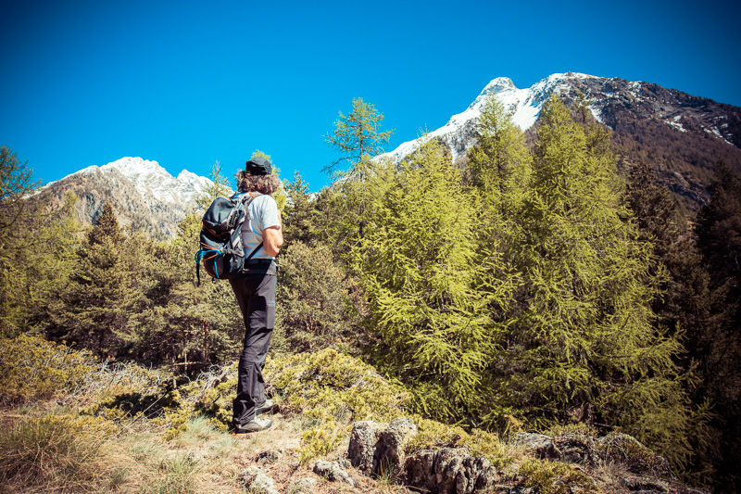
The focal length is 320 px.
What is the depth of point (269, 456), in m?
2.606
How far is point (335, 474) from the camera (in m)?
2.453
